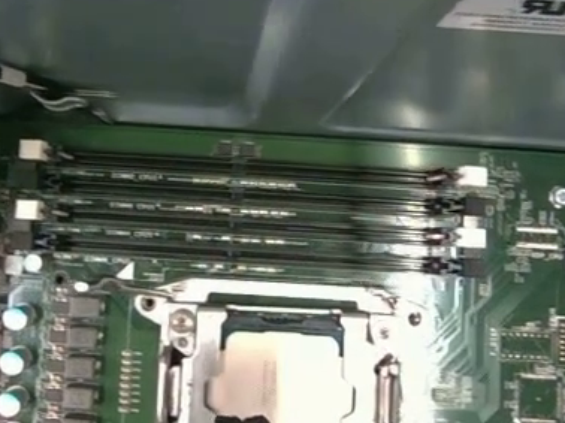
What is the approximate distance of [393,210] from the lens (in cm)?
21.7

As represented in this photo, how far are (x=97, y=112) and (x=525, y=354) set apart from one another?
17.5cm

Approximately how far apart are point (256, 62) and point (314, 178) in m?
0.075

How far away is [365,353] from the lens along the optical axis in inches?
8.19

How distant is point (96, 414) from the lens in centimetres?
20.0

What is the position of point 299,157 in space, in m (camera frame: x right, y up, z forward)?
(0.006, 0.019, 0.215)

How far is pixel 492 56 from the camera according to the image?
0.135m

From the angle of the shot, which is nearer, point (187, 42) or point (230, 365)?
point (187, 42)

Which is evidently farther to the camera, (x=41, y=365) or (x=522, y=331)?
(x=522, y=331)

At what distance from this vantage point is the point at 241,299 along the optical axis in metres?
0.208

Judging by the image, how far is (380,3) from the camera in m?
0.110

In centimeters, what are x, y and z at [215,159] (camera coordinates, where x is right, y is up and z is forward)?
(-2.4, 1.9, 21.1)

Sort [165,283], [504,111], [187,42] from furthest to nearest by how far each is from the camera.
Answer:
1. [165,283]
2. [504,111]
3. [187,42]

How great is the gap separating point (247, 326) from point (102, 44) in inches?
4.22

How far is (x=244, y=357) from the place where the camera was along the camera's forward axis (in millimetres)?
201

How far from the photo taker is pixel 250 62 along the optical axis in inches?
5.78

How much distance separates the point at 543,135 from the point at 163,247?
0.137m
